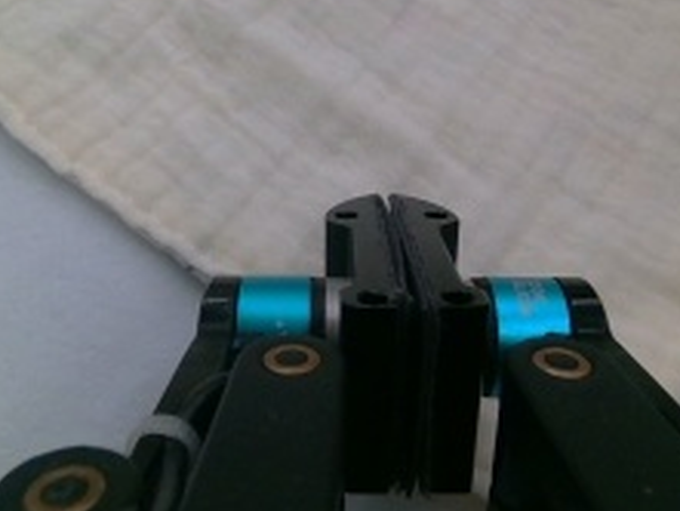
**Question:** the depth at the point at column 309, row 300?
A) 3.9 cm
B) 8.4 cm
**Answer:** B

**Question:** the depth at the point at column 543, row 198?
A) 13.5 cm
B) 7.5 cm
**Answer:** A

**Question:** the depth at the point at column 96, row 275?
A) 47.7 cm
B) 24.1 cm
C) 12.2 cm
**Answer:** C

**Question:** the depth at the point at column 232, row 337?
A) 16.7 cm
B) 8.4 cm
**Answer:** B

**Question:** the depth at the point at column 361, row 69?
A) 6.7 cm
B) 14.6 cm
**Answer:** B

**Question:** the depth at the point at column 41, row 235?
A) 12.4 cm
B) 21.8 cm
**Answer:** A

